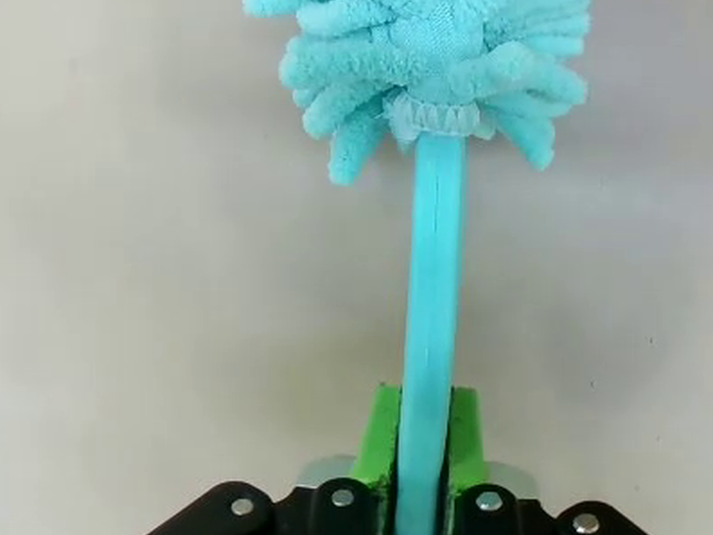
Q: Determine whether the point at (45, 435) is positioned farther from the camera than the point at (489, 365).
A: yes
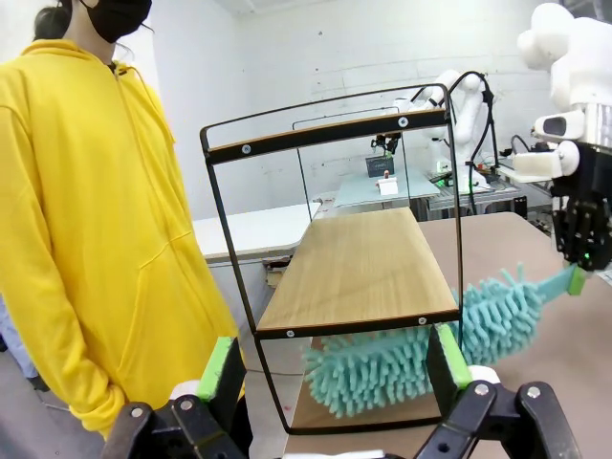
Q: Determine whether the point at (138, 193) is positioned farther from the camera than the person @ (85, 219).
A: yes
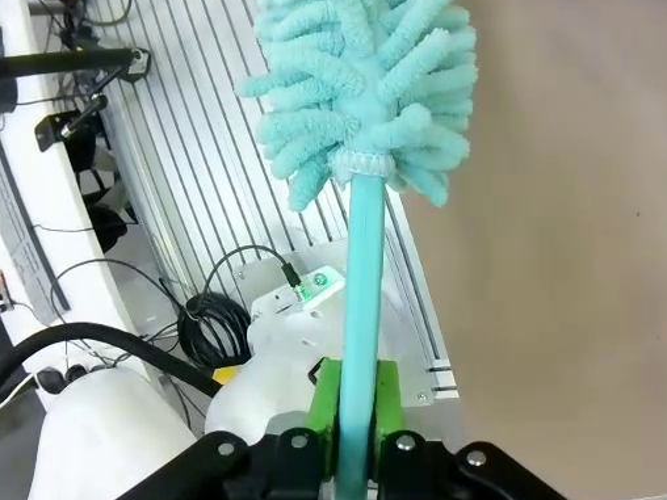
Q: Determine whether the handle @ (357, 318) is positioned farther from the camera than the point at (121, 194).
A: no
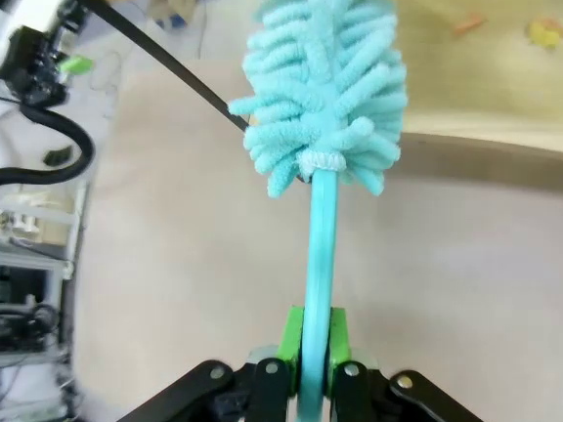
Q: Determine whether the point at (493, 237) is positioned farther from the camera than the teal fluffy duster @ (324, 89).
A: yes
